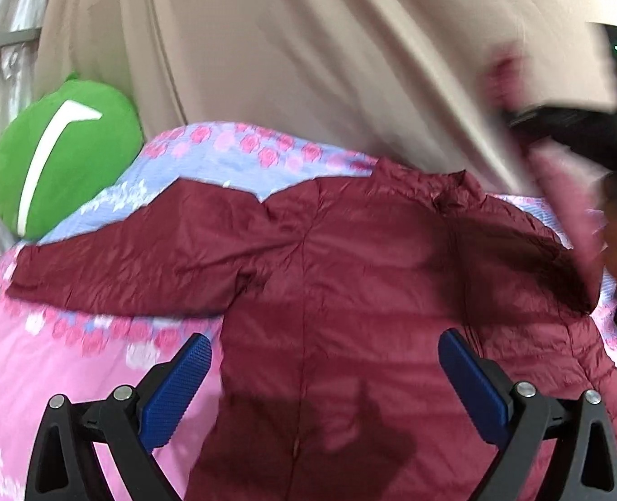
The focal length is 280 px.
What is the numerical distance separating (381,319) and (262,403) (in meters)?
0.134

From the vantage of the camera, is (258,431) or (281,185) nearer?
(258,431)

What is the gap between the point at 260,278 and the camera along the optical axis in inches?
11.21

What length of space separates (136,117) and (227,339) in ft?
1.636

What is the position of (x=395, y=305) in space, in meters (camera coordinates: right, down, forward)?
(0.087, 0.055, 0.269)

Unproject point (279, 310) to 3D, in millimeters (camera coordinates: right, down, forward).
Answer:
(-28, 57, 261)

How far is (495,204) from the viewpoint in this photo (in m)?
0.378

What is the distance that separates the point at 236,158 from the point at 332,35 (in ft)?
0.831

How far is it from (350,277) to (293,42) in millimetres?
360

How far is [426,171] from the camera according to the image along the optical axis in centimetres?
48.4

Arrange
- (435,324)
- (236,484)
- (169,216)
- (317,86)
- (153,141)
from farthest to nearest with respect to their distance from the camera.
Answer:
(153,141) → (317,86) → (169,216) → (435,324) → (236,484)

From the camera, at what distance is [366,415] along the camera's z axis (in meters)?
0.179

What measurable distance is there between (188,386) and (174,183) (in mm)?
309

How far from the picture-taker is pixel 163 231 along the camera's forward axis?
0.299 m

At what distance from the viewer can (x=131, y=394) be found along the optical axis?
0.063m

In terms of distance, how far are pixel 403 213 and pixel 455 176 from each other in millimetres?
182

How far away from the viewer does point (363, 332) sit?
0.243m

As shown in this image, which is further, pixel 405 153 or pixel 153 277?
pixel 405 153

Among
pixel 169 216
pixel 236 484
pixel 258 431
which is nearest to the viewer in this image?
pixel 236 484

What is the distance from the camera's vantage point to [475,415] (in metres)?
0.068

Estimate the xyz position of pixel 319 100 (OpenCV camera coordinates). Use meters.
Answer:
(0.016, -0.247, 0.415)

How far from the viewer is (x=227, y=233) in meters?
0.301
